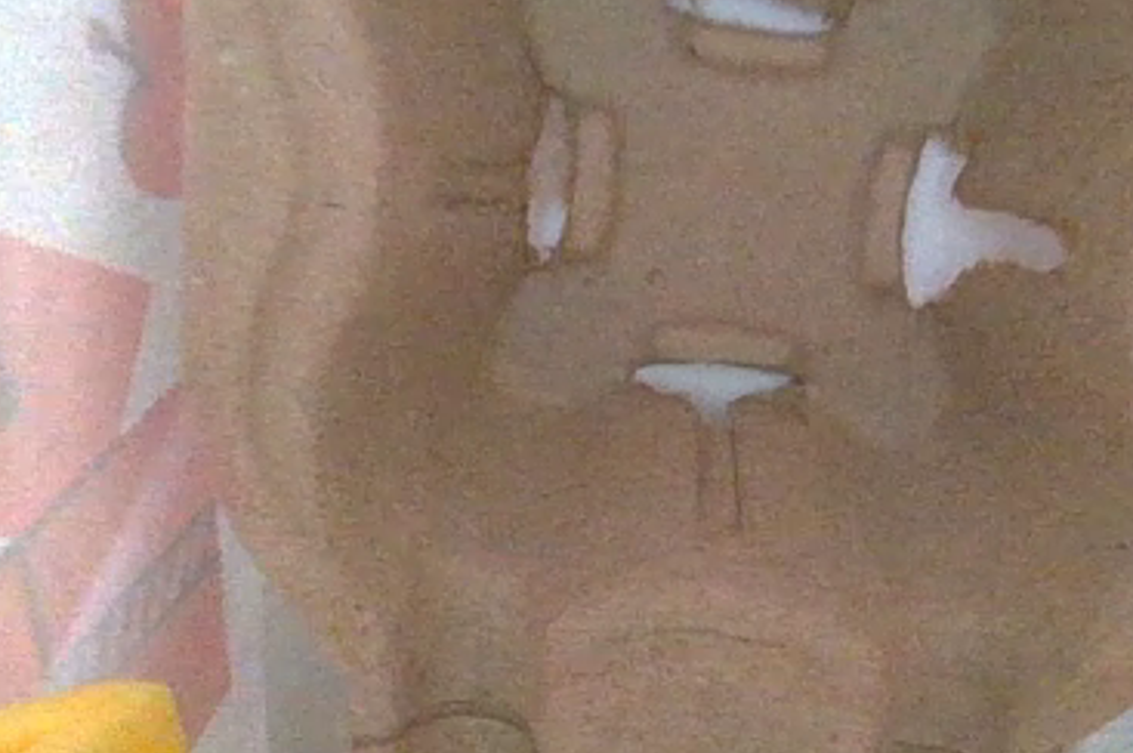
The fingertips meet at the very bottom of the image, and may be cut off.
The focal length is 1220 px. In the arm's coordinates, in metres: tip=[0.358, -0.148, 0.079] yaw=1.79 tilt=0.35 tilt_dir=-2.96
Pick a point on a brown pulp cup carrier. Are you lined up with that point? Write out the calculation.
Brown pulp cup carrier: at (727, 692)
Where the gripper would land: (661, 610)
Error right in the image ~ 0.006 m
Error up in the image ~ -0.009 m
Image right, in the arm's axes = (cos(yaw), sin(yaw)) = (cos(1.79), sin(1.79)) = (-0.217, 0.976)
Image up, in the arm's axes = (-sin(yaw), cos(yaw)) = (-0.976, -0.217)
Move = error right * image right + error up * image up = 0.006 * (-0.217, 0.976) + (-0.009) * (-0.976, -0.217) = (0.007, 0.008) m
Target = tip + move = (0.358, -0.148) + (0.007, 0.008) = (0.365, -0.140) m
Distance to move = sqrt(0.007**2 + 0.008**2) = 0.011 m
Lined up (within 0.02 m)? 0.011 < 0.02, so yes
